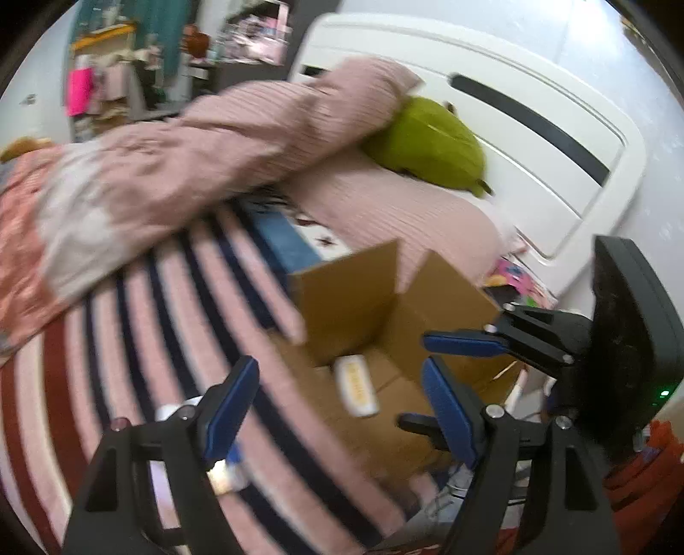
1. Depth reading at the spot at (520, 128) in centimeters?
47.6 cm
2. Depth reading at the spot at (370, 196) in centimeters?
51.0 cm
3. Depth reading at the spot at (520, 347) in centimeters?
14.8 cm
